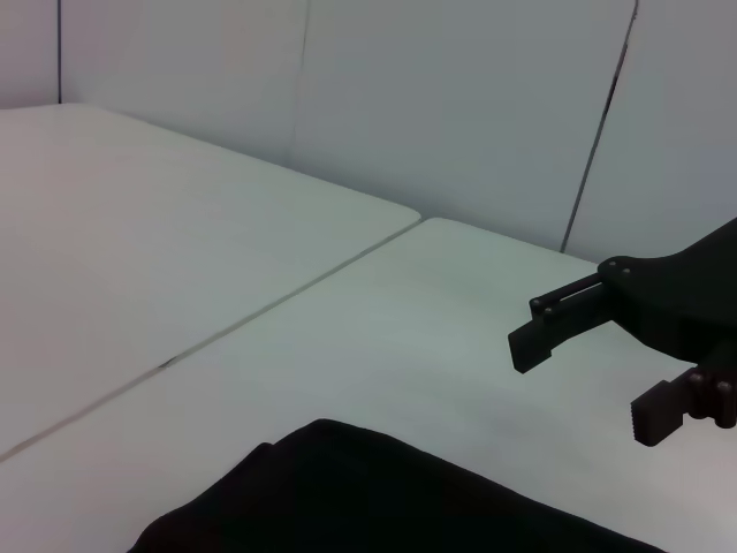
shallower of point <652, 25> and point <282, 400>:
point <282, 400>
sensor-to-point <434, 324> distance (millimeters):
575
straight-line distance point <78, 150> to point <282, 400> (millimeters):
518
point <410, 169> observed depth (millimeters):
844
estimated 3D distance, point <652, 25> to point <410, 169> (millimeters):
296
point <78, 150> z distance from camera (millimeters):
819
